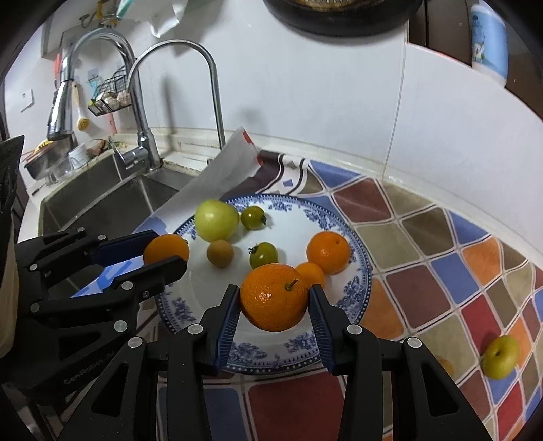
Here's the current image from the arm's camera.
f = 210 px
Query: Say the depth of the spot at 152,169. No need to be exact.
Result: Approx. 44 cm.
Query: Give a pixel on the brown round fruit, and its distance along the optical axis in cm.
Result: 220,253, 20 cm
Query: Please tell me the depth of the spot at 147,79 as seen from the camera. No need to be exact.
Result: Approx. 39 cm.
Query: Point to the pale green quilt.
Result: No pale green quilt in this image.
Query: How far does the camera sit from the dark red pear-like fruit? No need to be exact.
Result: No dark red pear-like fruit in view.
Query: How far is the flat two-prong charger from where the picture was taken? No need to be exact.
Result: Not in frame.
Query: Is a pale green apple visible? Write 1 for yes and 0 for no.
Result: 1
